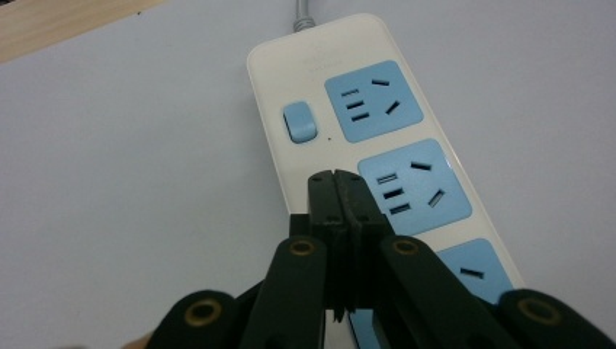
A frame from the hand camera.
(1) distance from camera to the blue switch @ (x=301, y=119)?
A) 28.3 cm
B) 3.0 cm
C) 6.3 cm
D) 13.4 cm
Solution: D
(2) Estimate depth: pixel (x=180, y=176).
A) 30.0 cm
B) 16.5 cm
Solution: B
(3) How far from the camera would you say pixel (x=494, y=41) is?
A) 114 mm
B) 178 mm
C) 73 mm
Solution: B
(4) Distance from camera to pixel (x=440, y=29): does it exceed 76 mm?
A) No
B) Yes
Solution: B
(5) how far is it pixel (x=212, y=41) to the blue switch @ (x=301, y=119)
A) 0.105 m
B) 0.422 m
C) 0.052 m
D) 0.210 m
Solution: A
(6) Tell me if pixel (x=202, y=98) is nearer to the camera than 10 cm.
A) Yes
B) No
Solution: B
